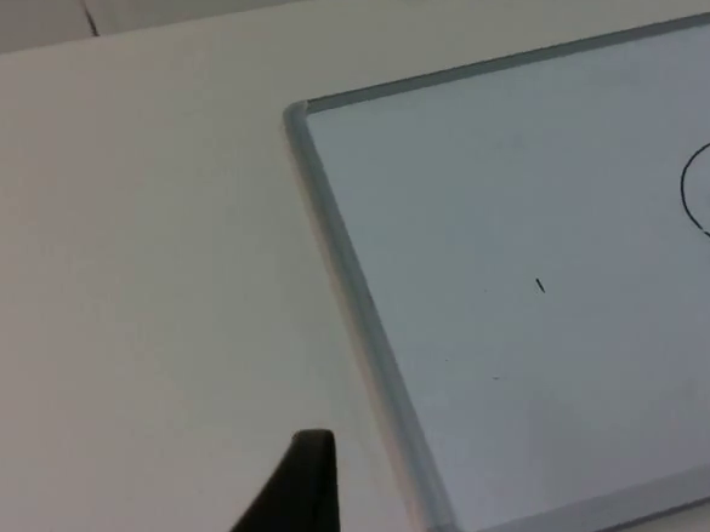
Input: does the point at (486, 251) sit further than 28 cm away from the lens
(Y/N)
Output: Y
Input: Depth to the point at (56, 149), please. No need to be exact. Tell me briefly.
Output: 60 cm from the camera.
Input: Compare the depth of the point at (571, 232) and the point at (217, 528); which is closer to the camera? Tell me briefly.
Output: the point at (217, 528)
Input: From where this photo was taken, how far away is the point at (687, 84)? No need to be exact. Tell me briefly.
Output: 61 cm.
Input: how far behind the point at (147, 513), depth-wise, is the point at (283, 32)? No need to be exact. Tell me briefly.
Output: Approximately 30 cm.
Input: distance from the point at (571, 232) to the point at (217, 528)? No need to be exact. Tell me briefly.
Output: Approximately 30 cm.
